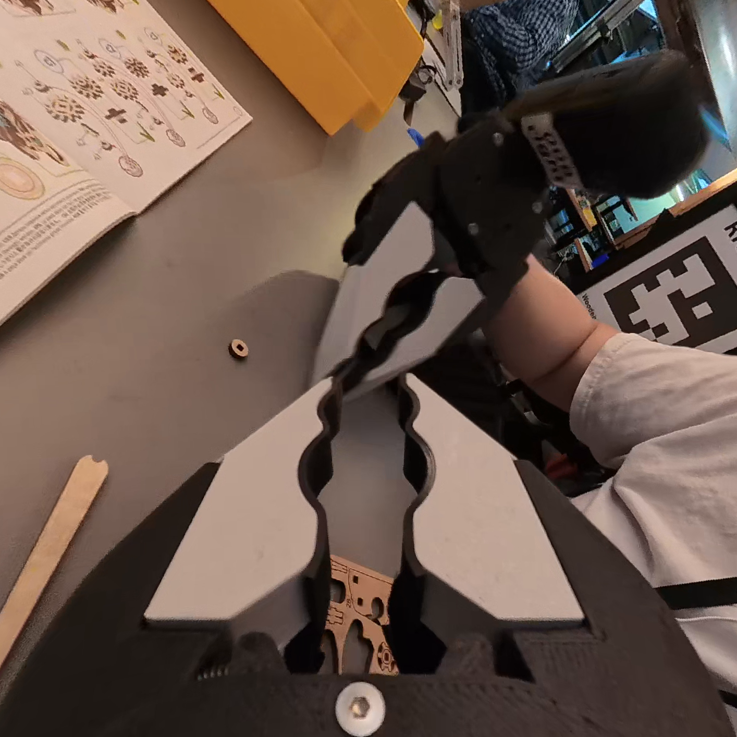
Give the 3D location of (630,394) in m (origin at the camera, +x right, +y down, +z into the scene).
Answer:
(0.244, 0.028, 0.386)

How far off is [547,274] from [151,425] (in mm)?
372

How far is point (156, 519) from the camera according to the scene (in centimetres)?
7.8

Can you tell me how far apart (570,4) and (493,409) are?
2.11 metres

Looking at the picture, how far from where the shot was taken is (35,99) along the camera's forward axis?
0.603ft

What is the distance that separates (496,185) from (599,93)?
63mm

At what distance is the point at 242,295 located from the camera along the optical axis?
0.733 ft

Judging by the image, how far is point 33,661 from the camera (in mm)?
55

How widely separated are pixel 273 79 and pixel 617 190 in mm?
299

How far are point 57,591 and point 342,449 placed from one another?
136 millimetres

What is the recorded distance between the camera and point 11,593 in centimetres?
10.4

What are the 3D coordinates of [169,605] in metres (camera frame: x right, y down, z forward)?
(-0.031, 0.038, 0.062)

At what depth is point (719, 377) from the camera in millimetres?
354

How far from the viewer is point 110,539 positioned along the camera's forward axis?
0.13 m

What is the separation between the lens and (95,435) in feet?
0.46

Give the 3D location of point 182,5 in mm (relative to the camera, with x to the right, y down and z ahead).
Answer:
(-122, -234, 310)

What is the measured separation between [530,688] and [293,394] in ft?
0.60

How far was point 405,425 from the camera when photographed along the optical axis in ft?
0.41
